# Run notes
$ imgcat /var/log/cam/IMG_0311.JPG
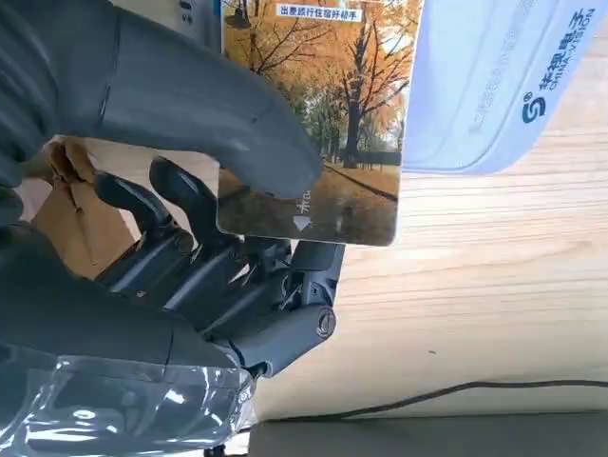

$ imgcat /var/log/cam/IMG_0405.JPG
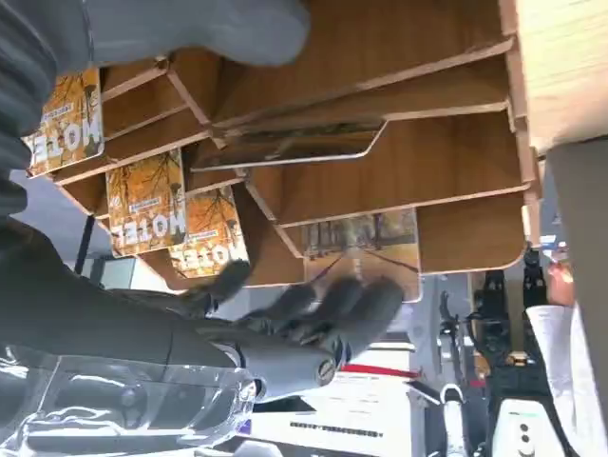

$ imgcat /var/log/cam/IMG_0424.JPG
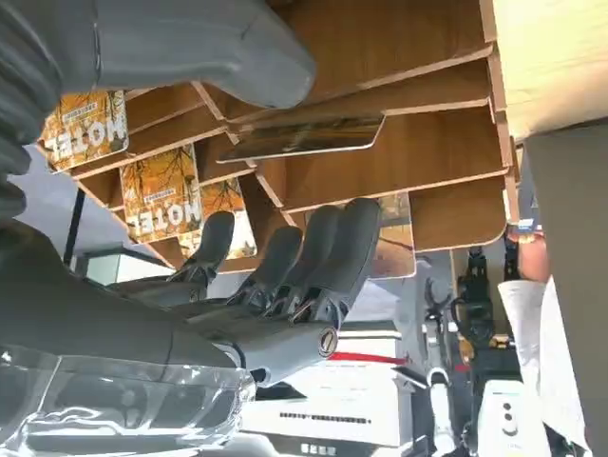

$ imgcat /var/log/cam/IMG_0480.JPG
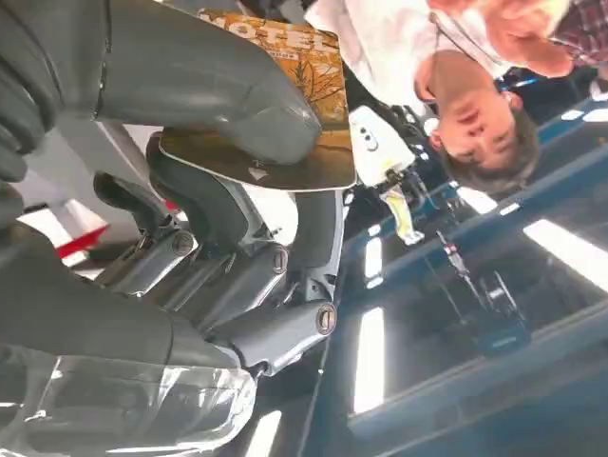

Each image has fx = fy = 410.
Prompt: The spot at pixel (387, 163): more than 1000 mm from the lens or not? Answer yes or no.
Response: yes

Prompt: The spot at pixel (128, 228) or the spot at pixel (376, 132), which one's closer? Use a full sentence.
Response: Of the spot at pixel (376, 132) and the spot at pixel (128, 228), the shallower in depth is the spot at pixel (128, 228).

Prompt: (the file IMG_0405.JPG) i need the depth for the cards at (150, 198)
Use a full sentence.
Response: The cards at (150, 198) lie at roughly 192 mm from the camera.

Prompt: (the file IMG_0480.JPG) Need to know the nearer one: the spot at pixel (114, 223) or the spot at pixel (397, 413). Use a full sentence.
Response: Of the two, the spot at pixel (114, 223) and the spot at pixel (397, 413), the one nearest the camera is the spot at pixel (114, 223).

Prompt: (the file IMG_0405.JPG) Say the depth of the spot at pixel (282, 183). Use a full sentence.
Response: The spot at pixel (282, 183) lies at roughly 184 mm from the camera.

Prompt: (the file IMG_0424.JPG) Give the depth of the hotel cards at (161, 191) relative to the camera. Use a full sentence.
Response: Looking through the camera, the hotel cards at (161, 191) are about 209 mm away.

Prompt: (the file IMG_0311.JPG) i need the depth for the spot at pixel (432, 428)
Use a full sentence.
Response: Looking through the camera, the spot at pixel (432, 428) is about 366 mm away.

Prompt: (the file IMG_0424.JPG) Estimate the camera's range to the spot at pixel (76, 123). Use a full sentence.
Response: Measured from the camera, the spot at pixel (76, 123) is 179 mm away.

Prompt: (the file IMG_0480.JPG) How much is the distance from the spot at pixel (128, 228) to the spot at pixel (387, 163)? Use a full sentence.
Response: The spot at pixel (387, 163) lies at a distance from the spot at pixel (128, 228) of about 1280 mm.

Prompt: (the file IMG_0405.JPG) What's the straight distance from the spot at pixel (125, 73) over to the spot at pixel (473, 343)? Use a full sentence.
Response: The direct distance between the spot at pixel (125, 73) and the spot at pixel (473, 343) works out to 2169 mm.

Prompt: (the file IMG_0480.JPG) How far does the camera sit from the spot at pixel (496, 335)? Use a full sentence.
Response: Relative to the camera, the spot at pixel (496, 335) sits at a depth of 2236 mm.

